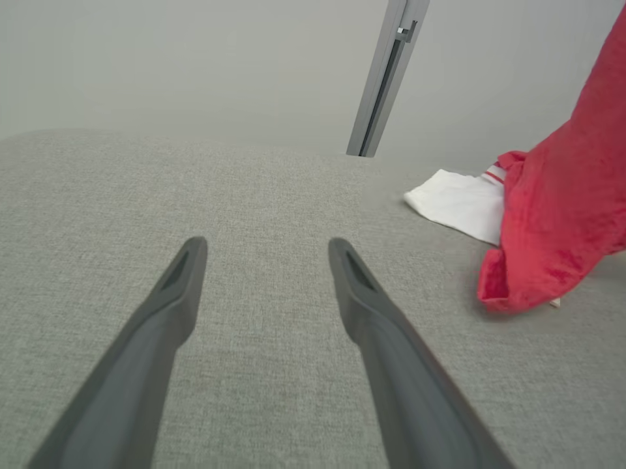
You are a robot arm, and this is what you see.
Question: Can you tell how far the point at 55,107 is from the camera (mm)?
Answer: 600 mm

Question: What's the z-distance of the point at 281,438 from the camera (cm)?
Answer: 13.9 cm

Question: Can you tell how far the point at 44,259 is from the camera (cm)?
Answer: 18.5 cm

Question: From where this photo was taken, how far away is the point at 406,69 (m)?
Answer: 0.615 m

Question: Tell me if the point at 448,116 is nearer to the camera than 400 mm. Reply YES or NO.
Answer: NO

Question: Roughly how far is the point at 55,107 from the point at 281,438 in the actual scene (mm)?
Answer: 787 mm

